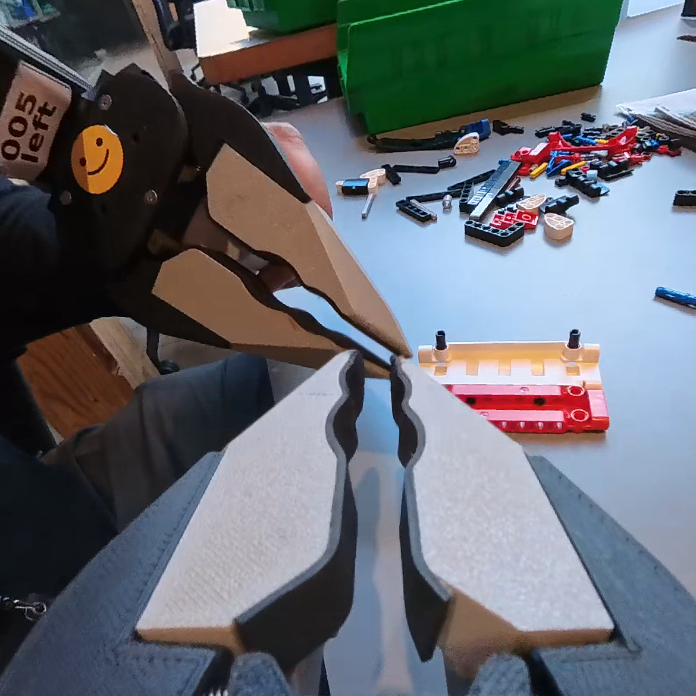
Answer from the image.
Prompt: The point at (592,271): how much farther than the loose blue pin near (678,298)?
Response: Something like 4.2 centimetres.

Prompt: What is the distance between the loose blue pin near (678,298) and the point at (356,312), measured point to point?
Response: It's about 19.9 centimetres.

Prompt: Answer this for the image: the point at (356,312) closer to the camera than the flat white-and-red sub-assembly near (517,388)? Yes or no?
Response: yes

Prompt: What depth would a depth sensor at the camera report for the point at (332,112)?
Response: It's about 68.8 centimetres away.

